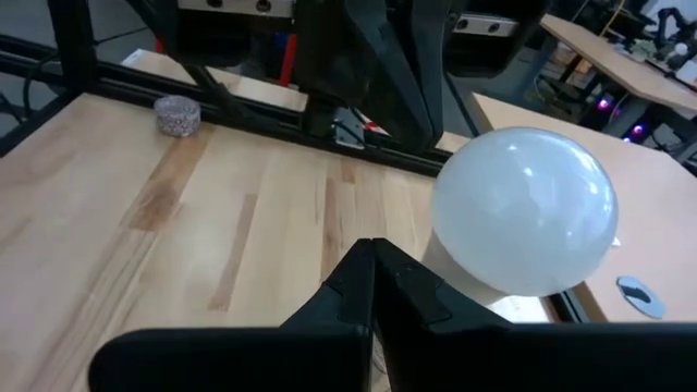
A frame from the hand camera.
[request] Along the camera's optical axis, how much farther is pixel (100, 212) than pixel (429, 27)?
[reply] about 10 in
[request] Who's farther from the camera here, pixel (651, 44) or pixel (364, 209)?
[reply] pixel (651, 44)
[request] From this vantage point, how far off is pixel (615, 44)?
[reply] about 113 in
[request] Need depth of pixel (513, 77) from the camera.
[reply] about 133 in
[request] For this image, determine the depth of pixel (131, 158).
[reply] about 18 in
